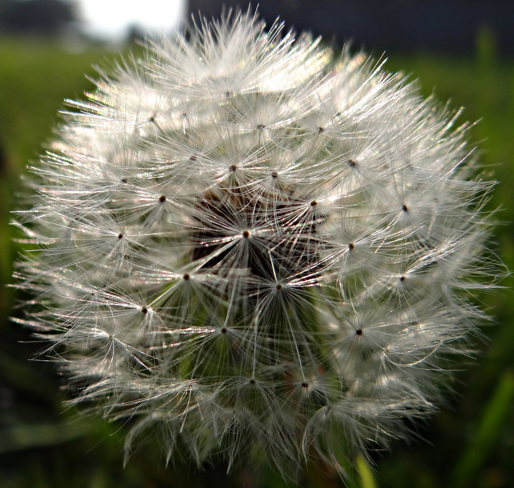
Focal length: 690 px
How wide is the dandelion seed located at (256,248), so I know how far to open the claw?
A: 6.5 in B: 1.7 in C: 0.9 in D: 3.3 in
B: 1.7 in

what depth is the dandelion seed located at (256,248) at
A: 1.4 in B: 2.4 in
B: 2.4 in

